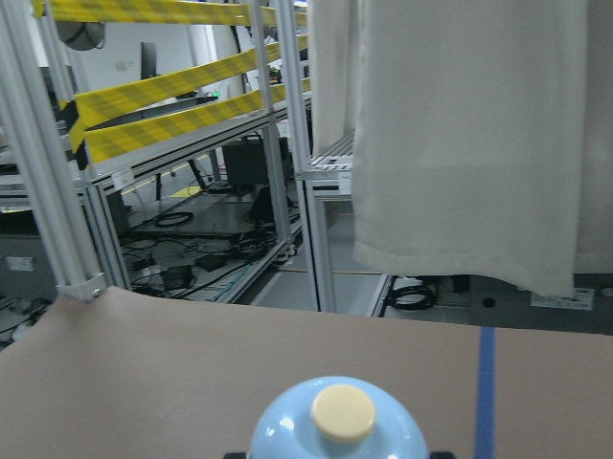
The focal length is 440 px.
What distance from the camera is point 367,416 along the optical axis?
0.140 metres

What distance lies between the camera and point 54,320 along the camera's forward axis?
1.451 ft

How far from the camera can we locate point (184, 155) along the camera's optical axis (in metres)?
1.569

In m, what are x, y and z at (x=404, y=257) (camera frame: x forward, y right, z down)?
(0.961, 0.212, 0.057)

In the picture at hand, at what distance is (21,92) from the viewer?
0.381 m

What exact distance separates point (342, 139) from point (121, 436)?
3.656 ft

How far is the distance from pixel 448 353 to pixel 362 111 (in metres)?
0.657

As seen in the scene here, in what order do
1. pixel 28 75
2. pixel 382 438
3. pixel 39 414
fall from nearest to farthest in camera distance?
1. pixel 382 438
2. pixel 39 414
3. pixel 28 75

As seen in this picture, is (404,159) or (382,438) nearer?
(382,438)

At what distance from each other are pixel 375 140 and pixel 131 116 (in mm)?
977

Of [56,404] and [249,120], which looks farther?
[249,120]

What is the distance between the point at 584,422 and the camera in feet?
0.825

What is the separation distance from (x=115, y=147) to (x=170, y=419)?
4.040ft

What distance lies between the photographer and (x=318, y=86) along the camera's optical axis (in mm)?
1164

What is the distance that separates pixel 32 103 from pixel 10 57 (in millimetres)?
41

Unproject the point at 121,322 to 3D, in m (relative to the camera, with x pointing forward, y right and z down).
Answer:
(0.426, -0.177, 0.088)

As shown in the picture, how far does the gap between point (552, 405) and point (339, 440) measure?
193mm

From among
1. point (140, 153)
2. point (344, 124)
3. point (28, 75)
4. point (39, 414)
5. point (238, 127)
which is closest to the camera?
point (39, 414)

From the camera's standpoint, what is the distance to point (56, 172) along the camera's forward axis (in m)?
0.419

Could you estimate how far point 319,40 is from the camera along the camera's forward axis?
113.2 cm

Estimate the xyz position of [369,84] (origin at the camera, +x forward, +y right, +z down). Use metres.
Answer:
(0.856, 0.121, -0.283)

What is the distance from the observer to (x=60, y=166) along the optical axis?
41.9 centimetres

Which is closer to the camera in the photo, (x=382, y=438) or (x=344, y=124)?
(x=382, y=438)
